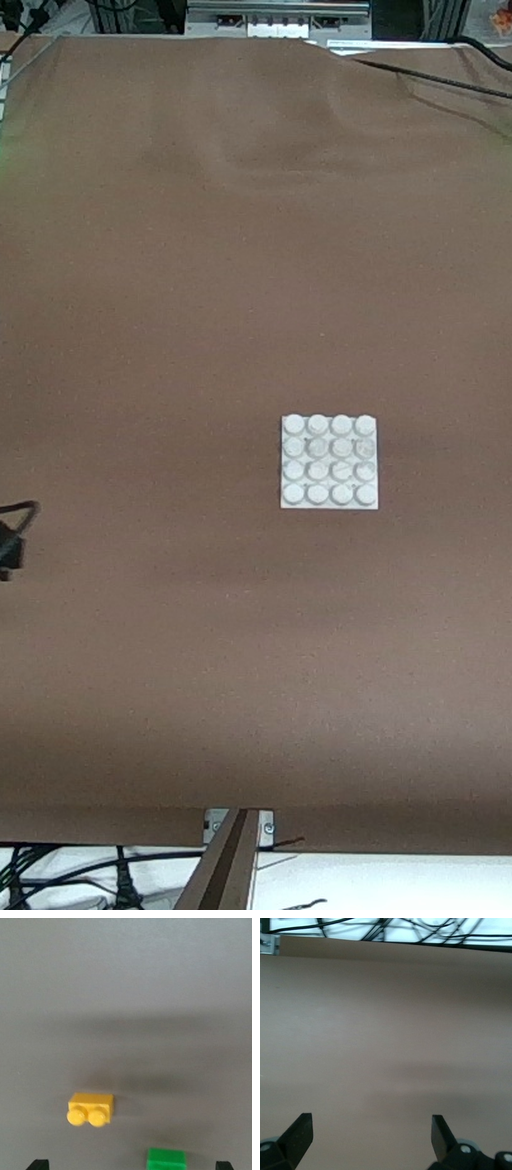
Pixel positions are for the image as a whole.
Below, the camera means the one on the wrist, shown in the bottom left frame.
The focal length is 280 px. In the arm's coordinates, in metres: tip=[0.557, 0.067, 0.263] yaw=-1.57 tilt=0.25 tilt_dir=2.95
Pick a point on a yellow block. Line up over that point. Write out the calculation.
Yellow block: at (91, 1108)
Where the gripper would land: (153, 1040)
Error right in the picture ≈ -0.094 m
Error up in the picture ≈ -0.094 m
Picture right, in the arm's axes = (cos(yaw), sin(yaw)) = (cos(-1.57), sin(-1.57)) = (0.001, -1.000)
Picture up, in the arm's axes = (-sin(yaw), cos(yaw)) = (1.000, 0.001)
Move = error right × picture right + error up × picture up = -0.094 × (0.001, -1.000) + (-0.094) × (1.000, 0.001) = (-0.094, 0.094) m
New position = tip + move = (0.557, 0.067) + (-0.094, 0.094) = (0.463, 0.161) m
Length of the move = √((-0.094)² + 0.094²) = 0.133 m
Lined up already (within 0.02 m)? 0.133 ≥ 0.02, so no
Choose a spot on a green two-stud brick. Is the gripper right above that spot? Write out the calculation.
Green two-stud brick: at (167, 1165)
Where the gripper would land: (153, 1040)
Error right in the picture ≈ 0.021 m
Error up in the picture ≈ -0.198 m
Picture right, in the arm's axes = (cos(yaw), sin(yaw)) = (cos(-1.57), sin(-1.57)) = (0.001, -1.000)
Picture up, in the arm's axes = (-sin(yaw), cos(yaw)) = (1.000, 0.001)
Move = error right × picture right + error up × picture up = 0.021 × (0.001, -1.000) + (-0.198) × (1.000, 0.001) = (-0.198, -0.021) m
New position = tip + move = (0.557, 0.067) + (-0.198, -0.021) = (0.359, 0.046) m
Length of the move = √((-0.198)² + (-0.021)²) = 0.199 m
Lined up (within 0.02 m)? 0.199 ≥ 0.02, so no
